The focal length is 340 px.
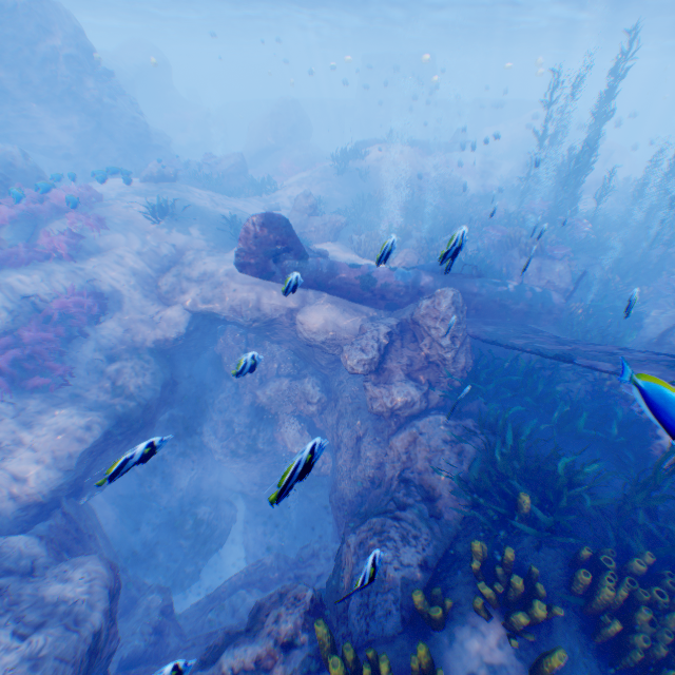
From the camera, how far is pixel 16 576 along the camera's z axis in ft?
18.8

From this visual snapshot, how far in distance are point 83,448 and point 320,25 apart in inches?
1889

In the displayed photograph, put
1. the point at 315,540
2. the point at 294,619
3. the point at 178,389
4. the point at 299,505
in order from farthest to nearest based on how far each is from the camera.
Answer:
the point at 299,505
the point at 178,389
the point at 315,540
the point at 294,619

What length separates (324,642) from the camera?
4.06 m

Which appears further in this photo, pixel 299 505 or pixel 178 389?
pixel 299 505

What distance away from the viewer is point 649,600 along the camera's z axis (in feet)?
13.8

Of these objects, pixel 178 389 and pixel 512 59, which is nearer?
pixel 178 389

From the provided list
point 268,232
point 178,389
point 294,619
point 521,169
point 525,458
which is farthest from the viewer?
point 521,169

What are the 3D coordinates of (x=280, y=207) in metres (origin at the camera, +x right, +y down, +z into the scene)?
(-3.66, -8.29, 21.47)

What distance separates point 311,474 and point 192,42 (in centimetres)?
6956

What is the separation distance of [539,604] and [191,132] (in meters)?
43.6

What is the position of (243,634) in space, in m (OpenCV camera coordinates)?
(-1.42, 4.47, 5.09)

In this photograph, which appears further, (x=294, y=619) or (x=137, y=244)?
(x=137, y=244)

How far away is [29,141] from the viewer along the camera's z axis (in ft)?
62.2

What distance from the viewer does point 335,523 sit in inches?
399

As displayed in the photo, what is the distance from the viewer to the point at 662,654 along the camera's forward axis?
379 cm

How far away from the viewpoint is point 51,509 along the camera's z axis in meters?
7.68

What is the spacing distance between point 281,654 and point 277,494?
145 inches

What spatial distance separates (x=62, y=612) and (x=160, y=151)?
2624cm

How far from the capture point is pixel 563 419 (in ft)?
24.4

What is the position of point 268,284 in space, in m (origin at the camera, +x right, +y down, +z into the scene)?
(-2.38, -1.84, 11.63)

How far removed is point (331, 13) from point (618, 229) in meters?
32.5

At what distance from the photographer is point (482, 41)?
43.3 metres
